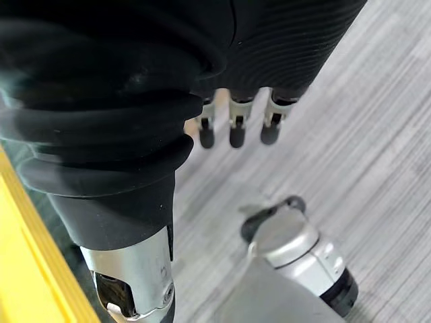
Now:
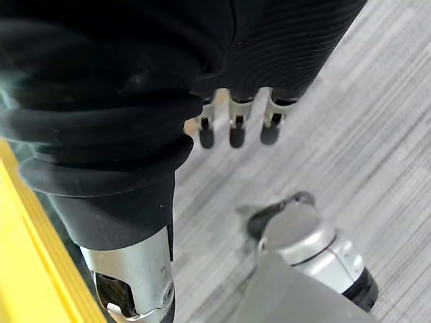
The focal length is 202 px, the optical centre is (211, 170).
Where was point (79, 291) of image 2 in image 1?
[77, 298]
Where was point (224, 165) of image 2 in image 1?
[217, 171]
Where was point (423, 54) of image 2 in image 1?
[409, 58]
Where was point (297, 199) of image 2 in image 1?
[289, 203]
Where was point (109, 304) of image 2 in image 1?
on the gripper
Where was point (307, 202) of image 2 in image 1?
[297, 206]
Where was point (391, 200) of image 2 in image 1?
[379, 203]
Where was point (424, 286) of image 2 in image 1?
[414, 286]
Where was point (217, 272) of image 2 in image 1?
[212, 276]
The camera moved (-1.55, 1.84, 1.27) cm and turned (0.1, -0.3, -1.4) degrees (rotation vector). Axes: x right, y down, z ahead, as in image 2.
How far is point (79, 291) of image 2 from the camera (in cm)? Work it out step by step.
In image 1: (77, 298)
Lens distortion: small
With the camera's turn undone = (77, 298) rotated by (-0.1, 0.3, 1.4) degrees = (75, 295)
Shift in x = 75 - 79 = -4 px, too small to triangulate
Depth ~ 44.5 cm
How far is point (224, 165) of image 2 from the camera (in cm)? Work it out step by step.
In image 1: (217, 171)
Lens distortion: small
With the camera's turn undone = (217, 171) rotated by (-0.1, 0.3, 1.4) degrees = (218, 172)
Shift in y = 172 - 165 = 7 px, too small to triangulate
Depth ~ 57.2 cm
